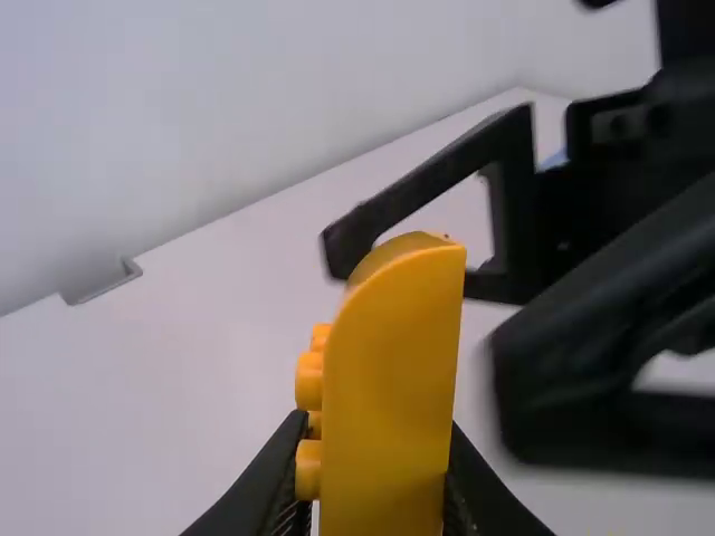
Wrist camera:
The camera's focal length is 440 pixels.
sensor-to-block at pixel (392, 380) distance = 0.06 m
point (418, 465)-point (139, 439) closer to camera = point (418, 465)
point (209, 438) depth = 0.28 m
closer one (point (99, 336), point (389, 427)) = point (389, 427)
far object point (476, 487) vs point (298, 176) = point (298, 176)
